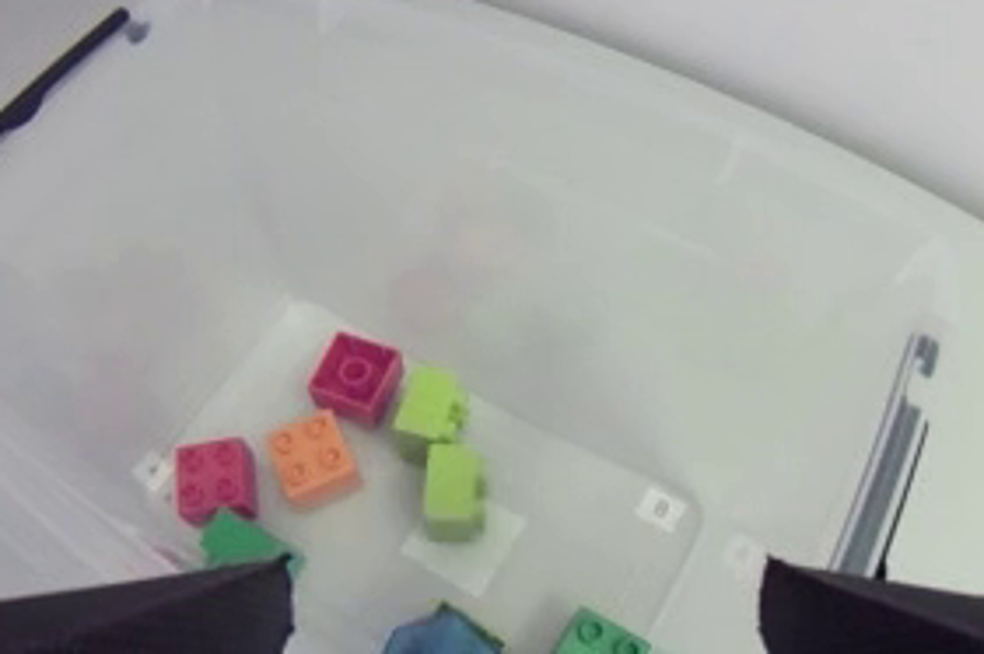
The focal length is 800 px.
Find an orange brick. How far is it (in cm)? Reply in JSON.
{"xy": [313, 466], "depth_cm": 32.2}
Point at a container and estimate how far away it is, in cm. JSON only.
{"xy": [344, 155], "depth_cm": 28.4}
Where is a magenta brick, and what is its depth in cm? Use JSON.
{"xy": [362, 365], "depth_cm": 34.4}
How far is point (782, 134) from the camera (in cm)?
45.9
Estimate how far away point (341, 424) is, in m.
0.354
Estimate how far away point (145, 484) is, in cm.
33.9
